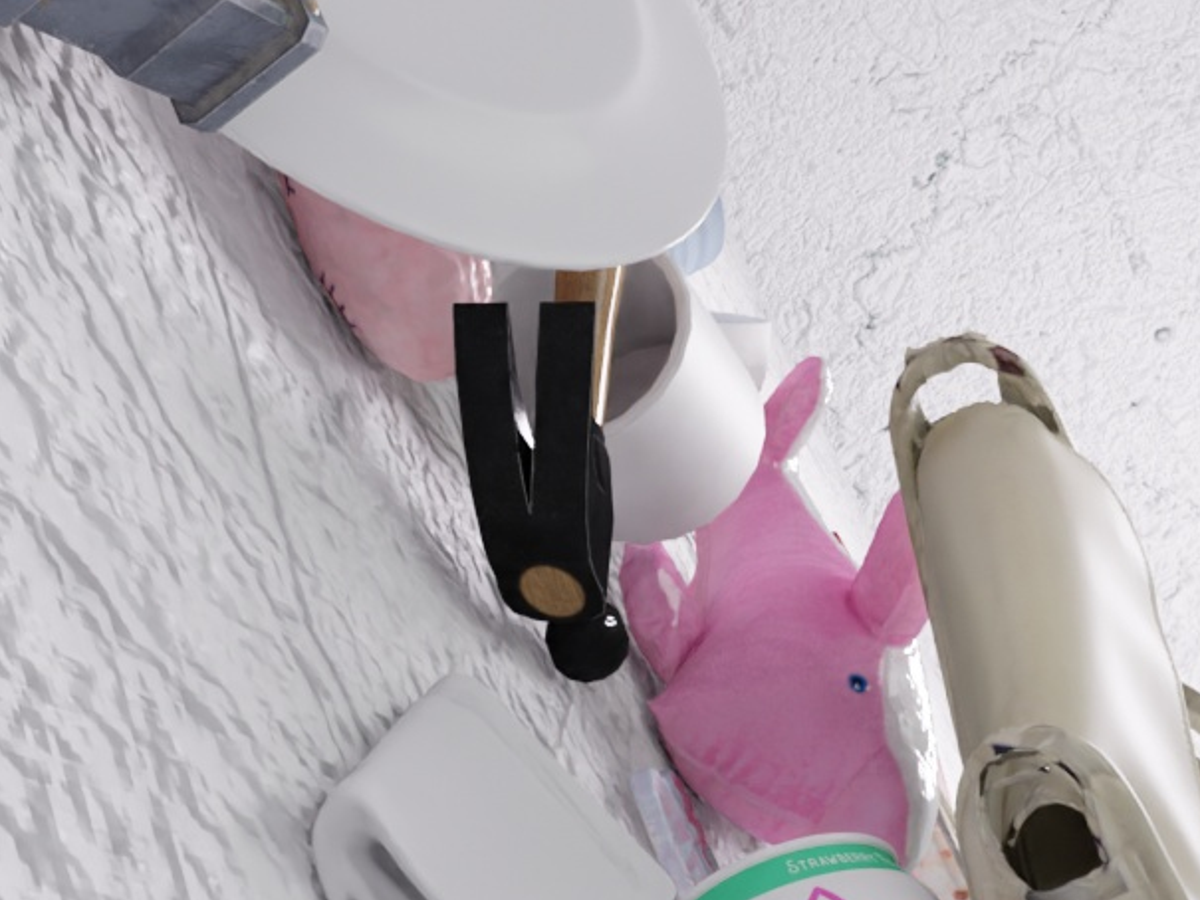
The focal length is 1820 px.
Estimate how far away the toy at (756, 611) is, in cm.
75.5
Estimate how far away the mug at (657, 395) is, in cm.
69.9
